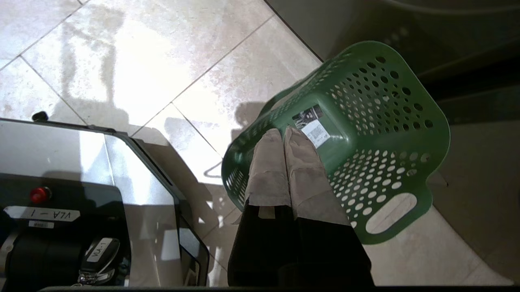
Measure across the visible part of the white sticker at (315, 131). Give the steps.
True size ≈ 7.1 cm
Edges: (308, 123), (324, 142)
Size in pixels = √((324 − 308)² + (142 − 123)²) = 25 px
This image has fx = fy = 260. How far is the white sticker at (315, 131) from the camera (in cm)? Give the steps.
Distance = focal length × true size / size in pixels = 260 × 7.1 / 25 = 73.8 cm
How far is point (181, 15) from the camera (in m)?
0.71
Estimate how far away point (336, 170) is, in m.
0.75
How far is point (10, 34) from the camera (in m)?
0.65
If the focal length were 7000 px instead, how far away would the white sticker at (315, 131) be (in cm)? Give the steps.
Distance = focal length × true size / size in pixels = 7000 × 7.1 / 25 = 1988.0 cm
